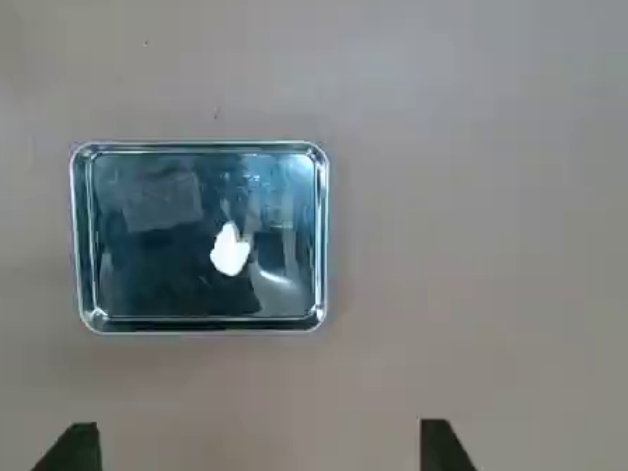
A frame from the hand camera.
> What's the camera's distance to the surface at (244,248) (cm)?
58.3
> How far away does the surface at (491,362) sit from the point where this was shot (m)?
0.625
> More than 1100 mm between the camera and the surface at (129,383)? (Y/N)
N.
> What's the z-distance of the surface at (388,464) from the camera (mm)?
640
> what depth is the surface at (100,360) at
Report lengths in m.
0.599
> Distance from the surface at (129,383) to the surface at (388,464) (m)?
0.315
